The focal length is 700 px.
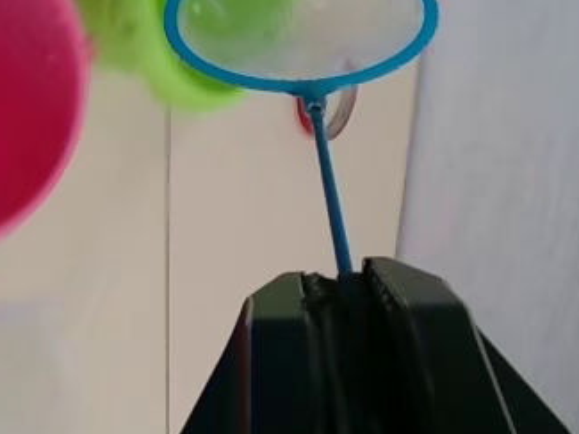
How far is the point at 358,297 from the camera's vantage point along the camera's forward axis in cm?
8.4

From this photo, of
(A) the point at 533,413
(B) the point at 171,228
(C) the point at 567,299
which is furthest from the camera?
(C) the point at 567,299

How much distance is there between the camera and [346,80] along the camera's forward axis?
194 mm

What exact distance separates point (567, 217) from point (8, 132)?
1.775 ft

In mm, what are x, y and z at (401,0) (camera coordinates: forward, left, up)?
(201, -32, 61)

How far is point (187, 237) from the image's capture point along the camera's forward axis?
42.2cm

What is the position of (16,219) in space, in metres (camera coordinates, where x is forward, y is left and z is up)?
(0.228, 0.089, -0.001)

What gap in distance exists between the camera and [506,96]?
650mm

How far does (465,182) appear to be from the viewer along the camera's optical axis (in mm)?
691

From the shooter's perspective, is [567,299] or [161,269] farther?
[567,299]

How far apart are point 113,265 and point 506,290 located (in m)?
0.45

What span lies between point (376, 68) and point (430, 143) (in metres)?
0.50

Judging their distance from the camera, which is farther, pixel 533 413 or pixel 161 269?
pixel 161 269

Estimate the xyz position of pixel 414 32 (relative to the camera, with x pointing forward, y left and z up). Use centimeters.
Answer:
(19.7, -3.5, 5.1)

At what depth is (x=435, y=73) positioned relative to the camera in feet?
2.11

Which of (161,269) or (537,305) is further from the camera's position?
(537,305)

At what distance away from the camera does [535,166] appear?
2.130 feet

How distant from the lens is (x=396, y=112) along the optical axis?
607 mm

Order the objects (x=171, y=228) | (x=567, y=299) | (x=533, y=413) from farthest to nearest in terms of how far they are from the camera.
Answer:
(x=567, y=299) → (x=171, y=228) → (x=533, y=413)

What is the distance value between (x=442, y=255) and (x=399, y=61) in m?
0.55

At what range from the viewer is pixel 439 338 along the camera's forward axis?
2.64 inches

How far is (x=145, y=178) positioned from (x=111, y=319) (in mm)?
81

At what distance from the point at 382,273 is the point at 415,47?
0.13 metres
